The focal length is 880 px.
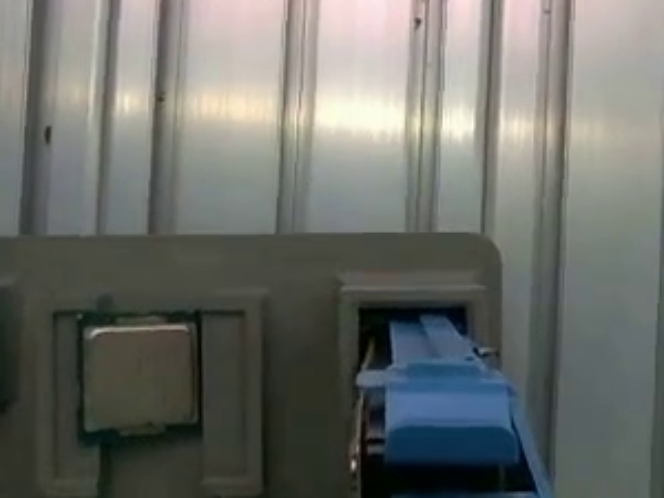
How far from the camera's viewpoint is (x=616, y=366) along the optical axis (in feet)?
0.885

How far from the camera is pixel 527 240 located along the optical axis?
27.1cm

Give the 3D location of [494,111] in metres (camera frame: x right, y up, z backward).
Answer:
(0.051, 0.043, -0.271)

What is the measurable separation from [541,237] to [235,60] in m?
0.110

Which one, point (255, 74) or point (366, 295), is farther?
point (255, 74)

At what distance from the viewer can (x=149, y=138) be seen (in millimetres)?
276

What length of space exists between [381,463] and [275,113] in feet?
0.571

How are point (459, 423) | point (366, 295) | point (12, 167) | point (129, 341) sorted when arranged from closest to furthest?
point (459, 423) → point (366, 295) → point (129, 341) → point (12, 167)

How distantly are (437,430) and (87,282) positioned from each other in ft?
0.585

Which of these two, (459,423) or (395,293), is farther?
(395,293)

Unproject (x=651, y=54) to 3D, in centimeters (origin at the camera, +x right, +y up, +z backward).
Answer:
(10.1, 6.1, -26.8)

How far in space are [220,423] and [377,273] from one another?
63 millimetres

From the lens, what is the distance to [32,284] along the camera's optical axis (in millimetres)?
268

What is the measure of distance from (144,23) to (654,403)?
0.652 ft

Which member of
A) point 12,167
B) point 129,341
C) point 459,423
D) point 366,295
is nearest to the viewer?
point 459,423

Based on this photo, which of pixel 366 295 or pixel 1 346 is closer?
pixel 366 295

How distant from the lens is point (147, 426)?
0.261 m

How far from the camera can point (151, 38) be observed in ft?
0.904

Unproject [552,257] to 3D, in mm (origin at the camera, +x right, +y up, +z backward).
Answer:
(69, -3, -271)

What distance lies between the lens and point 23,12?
0.279 m

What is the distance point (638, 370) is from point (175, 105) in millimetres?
166

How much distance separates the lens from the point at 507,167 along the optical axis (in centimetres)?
27.1

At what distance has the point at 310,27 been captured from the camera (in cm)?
27.6
